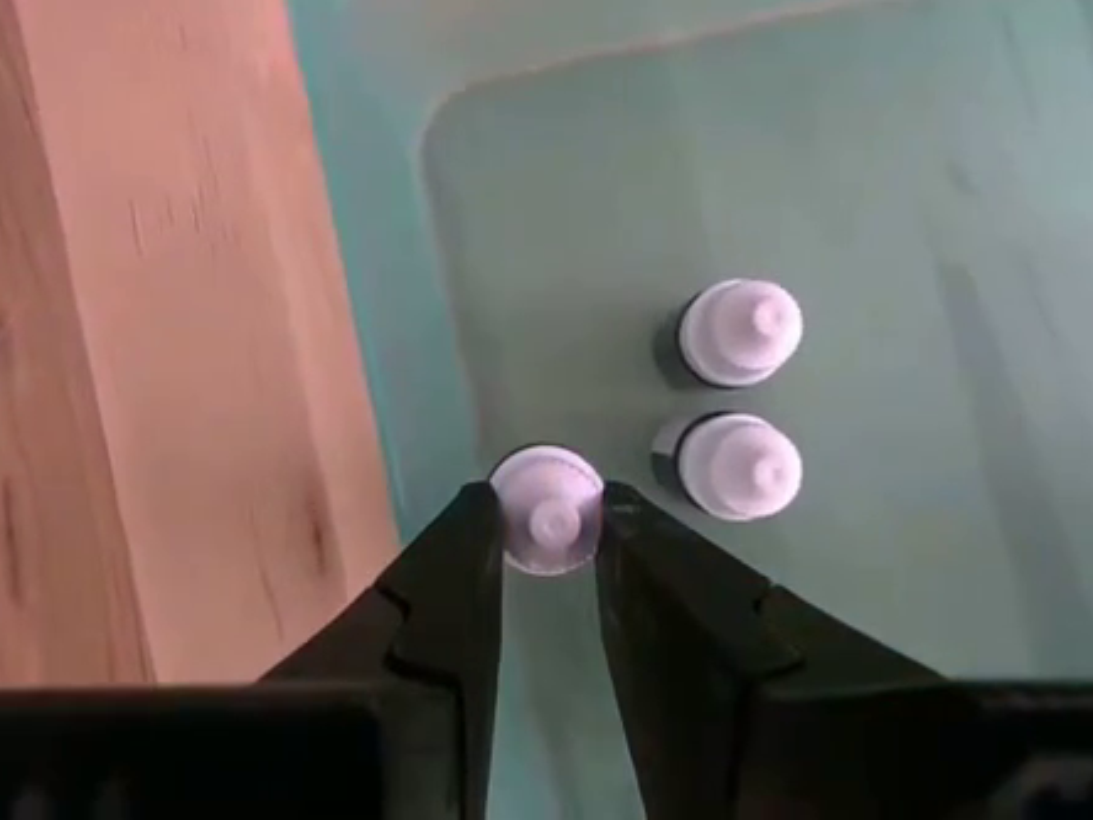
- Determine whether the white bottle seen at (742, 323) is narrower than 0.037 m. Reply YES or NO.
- YES.
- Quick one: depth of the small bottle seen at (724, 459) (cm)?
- 13.0 cm.
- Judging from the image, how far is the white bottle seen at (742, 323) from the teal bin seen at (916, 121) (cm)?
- 7.7 cm.
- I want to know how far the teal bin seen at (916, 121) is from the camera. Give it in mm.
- 167 mm.
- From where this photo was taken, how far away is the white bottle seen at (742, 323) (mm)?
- 130 mm.
